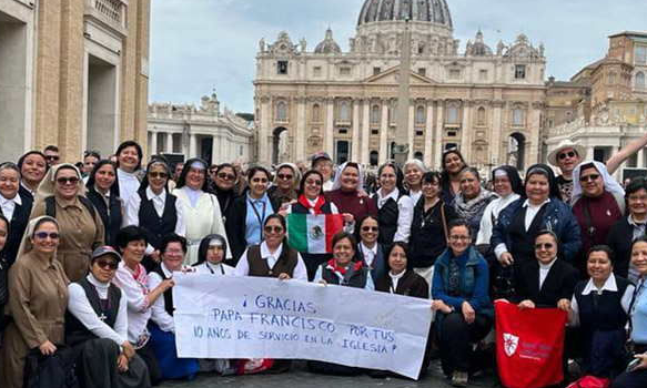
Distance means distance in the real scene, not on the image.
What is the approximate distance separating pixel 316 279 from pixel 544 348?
2336 mm

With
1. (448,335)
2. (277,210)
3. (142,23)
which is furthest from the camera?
(142,23)

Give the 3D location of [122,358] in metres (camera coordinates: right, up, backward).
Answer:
(-1.60, -1.31, -6.58)

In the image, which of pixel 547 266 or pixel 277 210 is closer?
pixel 547 266

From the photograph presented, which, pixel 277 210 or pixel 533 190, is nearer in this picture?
pixel 533 190

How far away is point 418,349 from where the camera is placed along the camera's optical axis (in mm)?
7827

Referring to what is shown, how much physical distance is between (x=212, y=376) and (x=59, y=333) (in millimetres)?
1757

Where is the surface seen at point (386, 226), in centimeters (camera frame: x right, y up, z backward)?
(69, -36, -905)

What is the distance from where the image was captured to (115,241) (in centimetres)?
735

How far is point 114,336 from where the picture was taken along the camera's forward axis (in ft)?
21.9

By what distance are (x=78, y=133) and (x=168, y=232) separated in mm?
8025

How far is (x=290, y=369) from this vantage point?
8.08 metres

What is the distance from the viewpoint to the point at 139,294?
718cm

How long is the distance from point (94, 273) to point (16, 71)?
26.6ft

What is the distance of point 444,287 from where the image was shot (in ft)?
26.2

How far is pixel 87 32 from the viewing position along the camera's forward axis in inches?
635

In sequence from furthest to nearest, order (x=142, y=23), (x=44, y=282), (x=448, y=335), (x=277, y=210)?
(x=142, y=23) > (x=277, y=210) > (x=448, y=335) > (x=44, y=282)

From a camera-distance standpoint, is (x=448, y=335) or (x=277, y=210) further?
(x=277, y=210)

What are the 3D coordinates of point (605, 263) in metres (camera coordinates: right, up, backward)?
(2.31, -0.57, -6.81)

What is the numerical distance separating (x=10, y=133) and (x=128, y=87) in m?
6.13

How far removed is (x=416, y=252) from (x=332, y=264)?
0.91 m

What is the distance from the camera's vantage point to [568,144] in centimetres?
804

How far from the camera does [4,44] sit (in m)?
13.6
